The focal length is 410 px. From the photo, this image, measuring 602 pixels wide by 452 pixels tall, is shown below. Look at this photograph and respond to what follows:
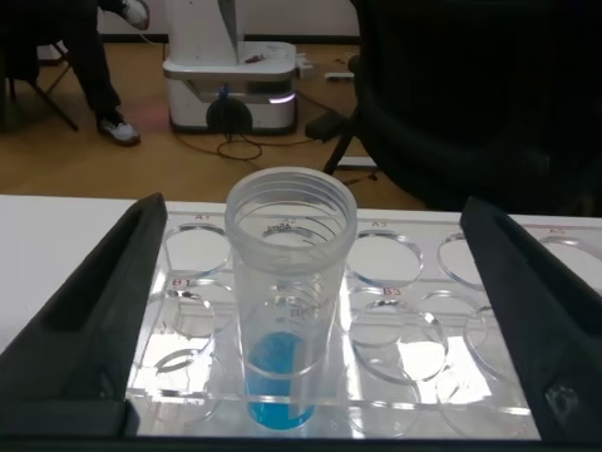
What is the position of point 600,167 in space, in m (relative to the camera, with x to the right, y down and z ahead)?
(0.470, -0.092, 0.658)

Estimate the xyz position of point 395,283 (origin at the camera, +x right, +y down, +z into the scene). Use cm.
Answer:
(5.1, 3.1, 22.3)

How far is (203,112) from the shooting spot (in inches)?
69.12

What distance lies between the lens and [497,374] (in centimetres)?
18.2

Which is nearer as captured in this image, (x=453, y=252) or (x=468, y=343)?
(x=468, y=343)

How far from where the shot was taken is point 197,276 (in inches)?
8.72

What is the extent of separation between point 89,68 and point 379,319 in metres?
1.732

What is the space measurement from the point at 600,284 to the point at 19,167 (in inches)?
73.93

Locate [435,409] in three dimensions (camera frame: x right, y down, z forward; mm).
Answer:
(55, 76, 170)

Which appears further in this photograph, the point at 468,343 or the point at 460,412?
the point at 468,343

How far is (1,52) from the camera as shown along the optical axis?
158.1 cm

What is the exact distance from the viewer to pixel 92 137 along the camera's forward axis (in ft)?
5.784

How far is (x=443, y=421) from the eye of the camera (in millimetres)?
167

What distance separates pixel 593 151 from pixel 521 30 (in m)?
0.240

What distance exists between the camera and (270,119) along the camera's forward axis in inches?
70.59

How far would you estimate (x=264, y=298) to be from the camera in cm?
9.6

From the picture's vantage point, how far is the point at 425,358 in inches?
7.35

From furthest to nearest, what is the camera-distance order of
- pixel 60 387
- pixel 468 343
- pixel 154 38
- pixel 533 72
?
pixel 154 38, pixel 533 72, pixel 468 343, pixel 60 387

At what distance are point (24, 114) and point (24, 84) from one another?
41.8cm

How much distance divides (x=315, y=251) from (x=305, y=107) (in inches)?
83.46

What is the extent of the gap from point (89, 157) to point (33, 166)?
218mm

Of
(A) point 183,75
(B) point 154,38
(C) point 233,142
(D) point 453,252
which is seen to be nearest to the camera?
(D) point 453,252

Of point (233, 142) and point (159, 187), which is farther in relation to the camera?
point (233, 142)
